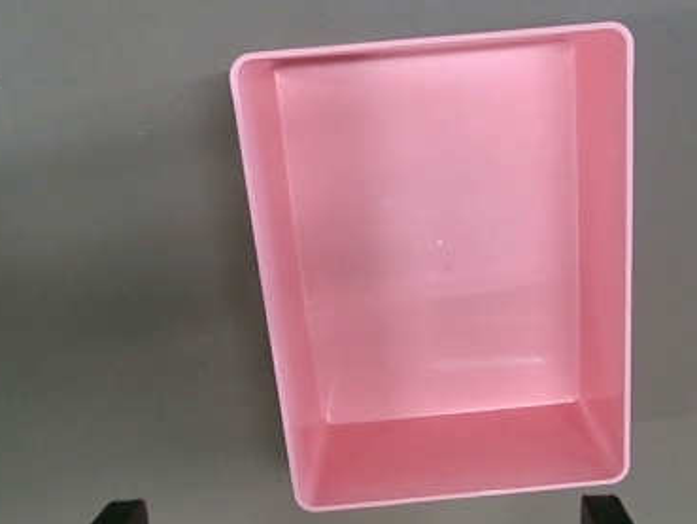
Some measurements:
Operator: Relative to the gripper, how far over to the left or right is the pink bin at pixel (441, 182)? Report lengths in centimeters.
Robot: Close to 3.5 centimeters to the right.
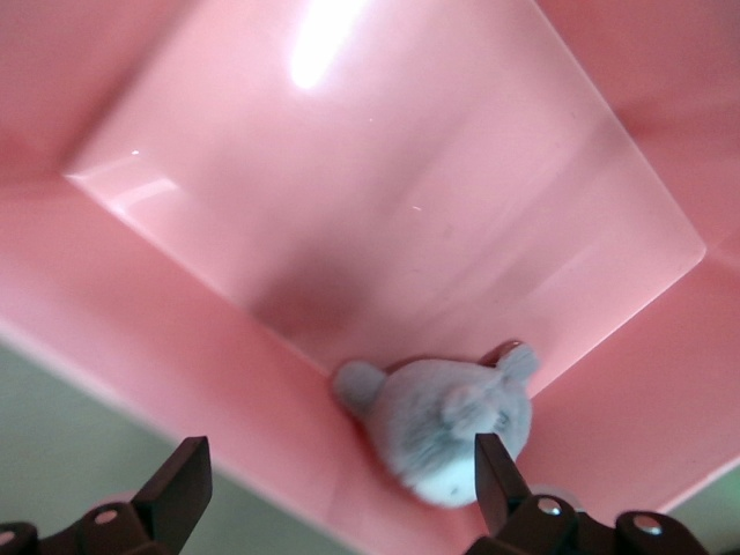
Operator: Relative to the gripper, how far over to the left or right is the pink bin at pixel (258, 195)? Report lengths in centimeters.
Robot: Close to 4.8 centimeters to the left.
